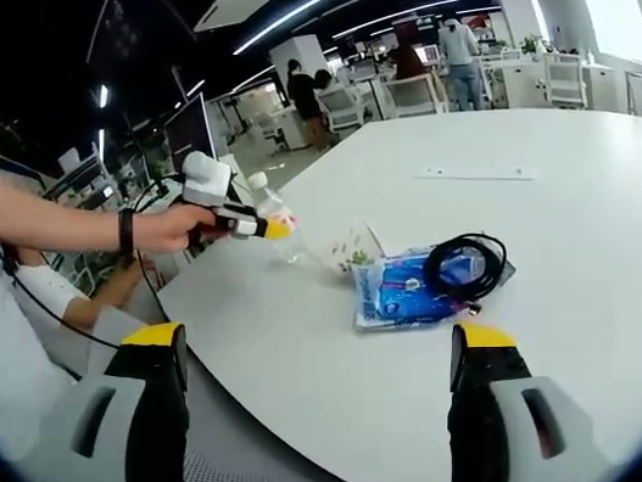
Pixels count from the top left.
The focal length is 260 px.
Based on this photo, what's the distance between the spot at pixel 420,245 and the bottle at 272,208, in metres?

approx. 0.249 m

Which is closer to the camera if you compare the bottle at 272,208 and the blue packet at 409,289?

the blue packet

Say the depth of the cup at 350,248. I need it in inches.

approx. 14.3 in

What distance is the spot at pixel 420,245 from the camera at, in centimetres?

approx. 39.0 cm

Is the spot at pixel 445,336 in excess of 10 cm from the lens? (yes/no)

yes

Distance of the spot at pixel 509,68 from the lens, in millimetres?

approx. 1763 mm

